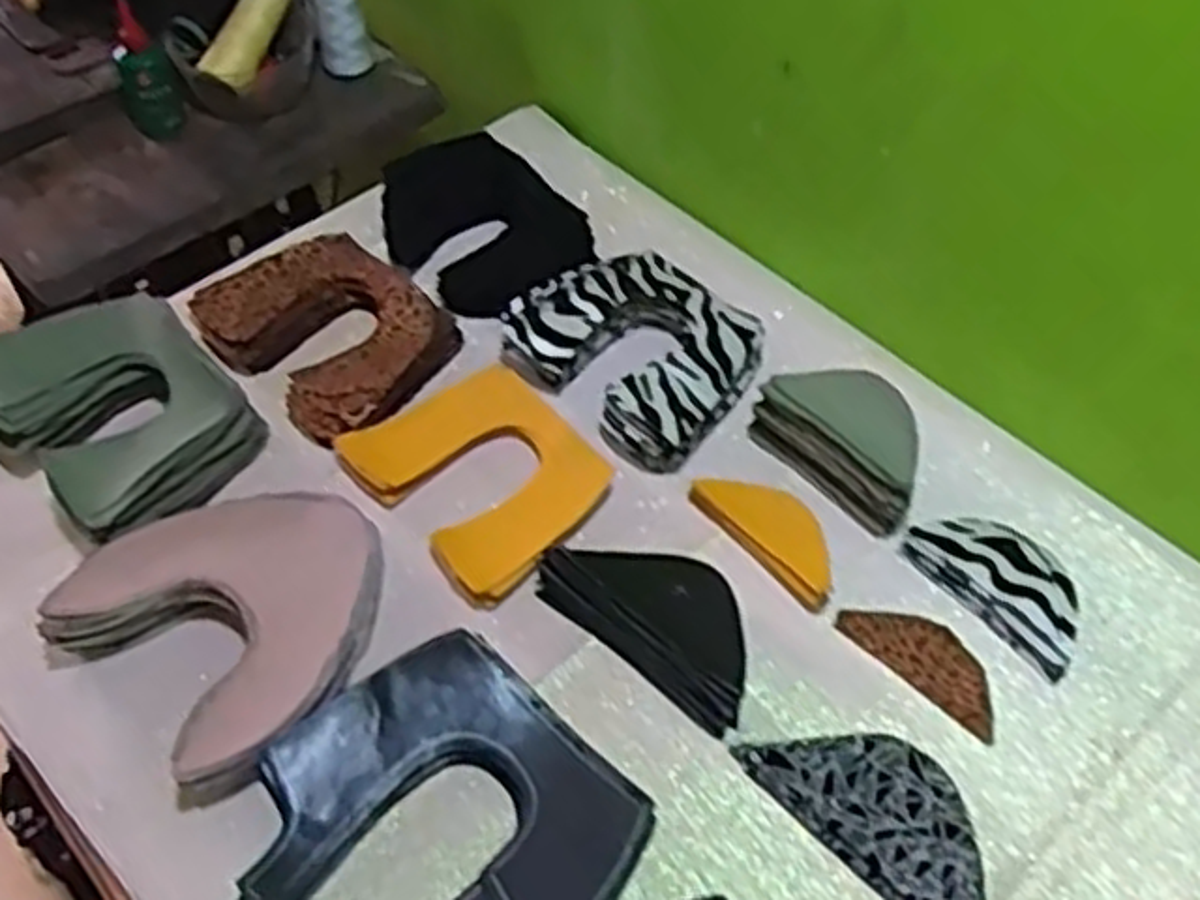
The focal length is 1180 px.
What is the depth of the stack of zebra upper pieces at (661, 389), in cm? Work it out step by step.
Edge pixels: (513, 298), (695, 450)
Real span ≈ 16.3 cm
Span in pixels = √((695 - 513)² + (450 - 298)²) = 237 px
Depth = focal length × real span / span in pixels = 1180 × 16.3 / 237 = 81.2 cm
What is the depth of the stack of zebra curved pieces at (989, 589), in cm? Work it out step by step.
Edge pixels: (907, 527), (1070, 664)
Real span ≈ 12.8 cm
Span in pixels = √((1070 - 907)² + (664 - 527)²) = 213 px
Depth = focal length × real span / span in pixels = 1180 × 12.8 / 213 = 70.9 cm
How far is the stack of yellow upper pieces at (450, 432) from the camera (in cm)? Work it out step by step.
Edge pixels: (344, 433), (501, 600)
Real span ≈ 14.7 cm
Span in pixels = √((501 - 344)² + (600 - 433)²) = 229 px
Depth = focal length × real span / span in pixels = 1180 × 14.7 / 229 = 75.7 cm
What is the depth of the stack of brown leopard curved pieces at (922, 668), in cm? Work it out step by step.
Edge pixels: (838, 613), (993, 733)
Real span ≈ 11.6 cm
Span in pixels = √((993 - 838)² + (733 - 613)²) = 196 px
Depth = focal length × real span / span in pixels = 1180 × 11.6 / 196 = 69.8 cm
